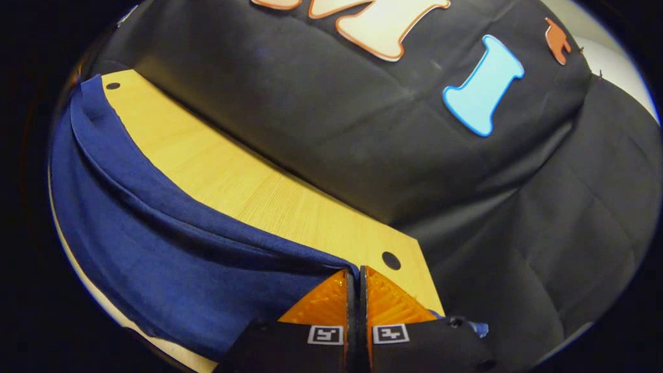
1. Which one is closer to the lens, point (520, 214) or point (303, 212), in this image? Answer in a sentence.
Comparing point (520, 214) with point (303, 212), the nearer to the camera is point (303, 212).
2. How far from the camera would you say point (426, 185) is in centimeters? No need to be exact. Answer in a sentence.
Looking through the camera, point (426, 185) is about 46cm away.
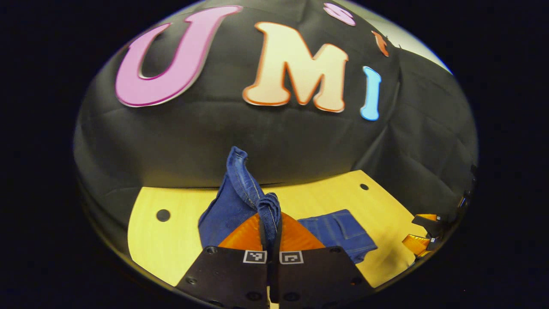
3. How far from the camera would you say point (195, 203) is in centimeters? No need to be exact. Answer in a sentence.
Looking through the camera, point (195, 203) is about 34cm away.
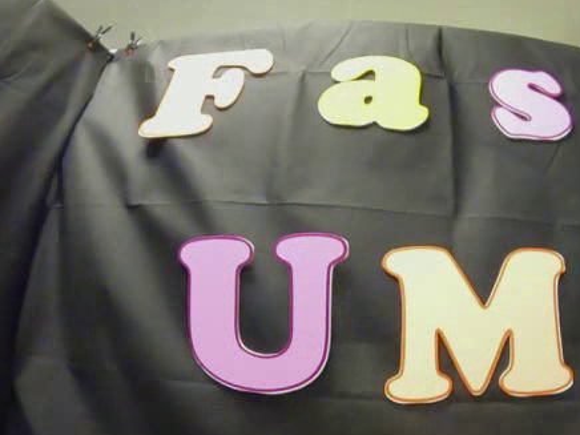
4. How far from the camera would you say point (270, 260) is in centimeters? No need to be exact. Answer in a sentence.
Looking through the camera, point (270, 260) is about 45cm away.
